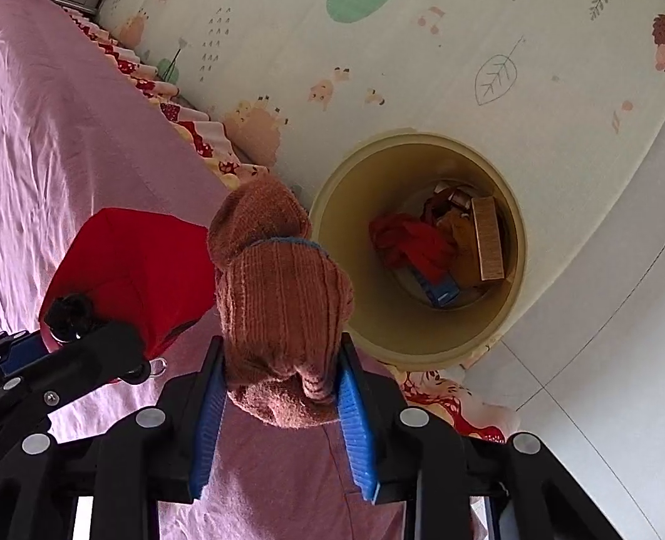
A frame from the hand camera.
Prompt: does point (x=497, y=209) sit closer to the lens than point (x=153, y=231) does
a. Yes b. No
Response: b.

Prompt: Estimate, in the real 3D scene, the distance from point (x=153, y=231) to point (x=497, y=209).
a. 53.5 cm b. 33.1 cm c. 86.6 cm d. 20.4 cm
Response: a.

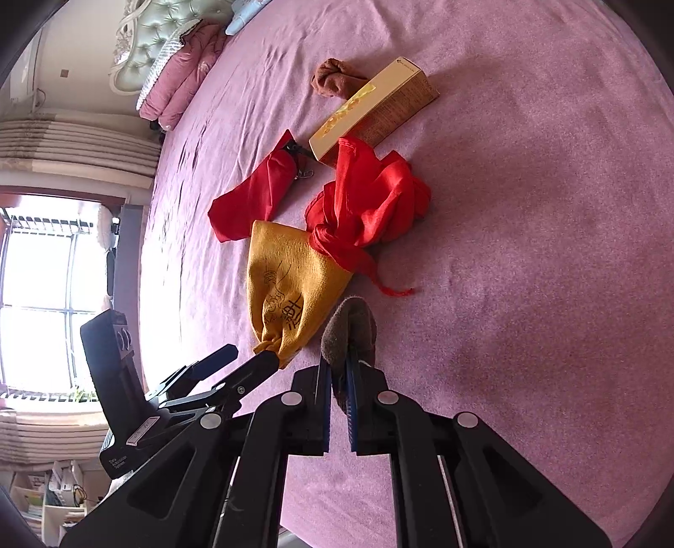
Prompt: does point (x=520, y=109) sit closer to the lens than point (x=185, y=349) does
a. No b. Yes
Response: b.

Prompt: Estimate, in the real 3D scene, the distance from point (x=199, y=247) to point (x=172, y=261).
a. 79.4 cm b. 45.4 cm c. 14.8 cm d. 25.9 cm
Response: d.

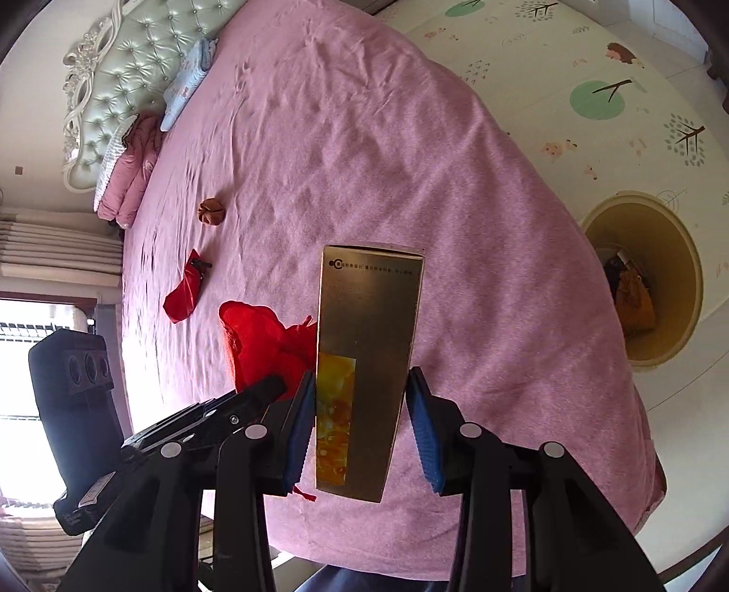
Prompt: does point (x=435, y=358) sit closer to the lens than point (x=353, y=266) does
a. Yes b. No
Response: b.

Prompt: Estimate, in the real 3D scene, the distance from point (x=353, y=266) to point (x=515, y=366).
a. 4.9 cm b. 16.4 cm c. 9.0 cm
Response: b.

